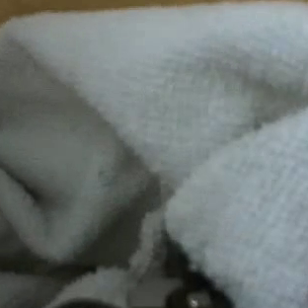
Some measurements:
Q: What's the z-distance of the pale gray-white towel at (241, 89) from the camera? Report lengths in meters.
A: About 0.149 meters
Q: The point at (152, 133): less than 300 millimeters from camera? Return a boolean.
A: True
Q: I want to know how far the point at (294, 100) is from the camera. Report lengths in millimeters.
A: About 145 millimeters
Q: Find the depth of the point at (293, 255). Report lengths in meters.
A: About 0.132 meters
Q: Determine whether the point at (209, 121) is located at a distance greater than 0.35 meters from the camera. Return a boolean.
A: False
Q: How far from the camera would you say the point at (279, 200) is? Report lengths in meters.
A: About 0.133 meters
